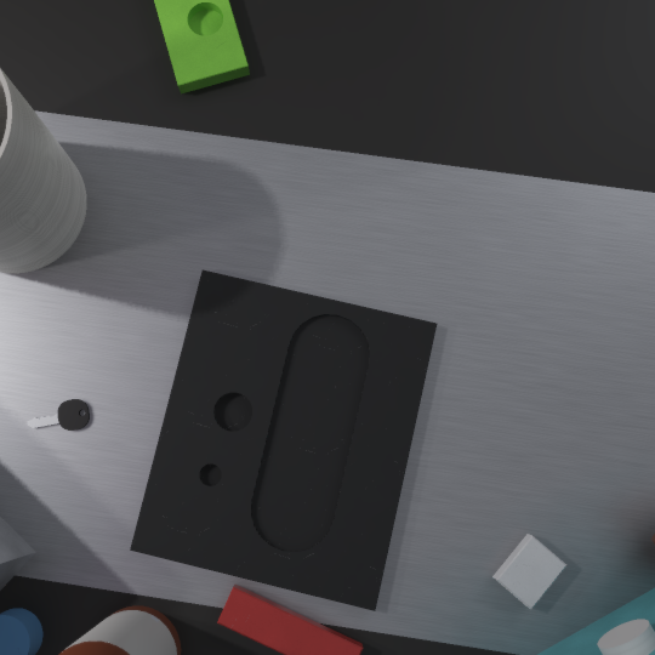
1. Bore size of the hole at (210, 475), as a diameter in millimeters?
~13 mm
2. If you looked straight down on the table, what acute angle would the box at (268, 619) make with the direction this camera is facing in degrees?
~71 deg
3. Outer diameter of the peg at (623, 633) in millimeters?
~28 mm
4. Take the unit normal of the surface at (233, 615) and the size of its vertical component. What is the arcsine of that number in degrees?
~90 deg
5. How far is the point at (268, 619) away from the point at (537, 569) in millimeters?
~156 mm
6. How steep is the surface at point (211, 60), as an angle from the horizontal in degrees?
~0 deg
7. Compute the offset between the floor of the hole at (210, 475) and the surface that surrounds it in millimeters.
~6 mm
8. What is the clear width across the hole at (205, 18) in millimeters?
~23 mm
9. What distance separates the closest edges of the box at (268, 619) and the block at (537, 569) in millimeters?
~85 mm
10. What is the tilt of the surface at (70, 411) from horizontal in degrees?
~0 deg
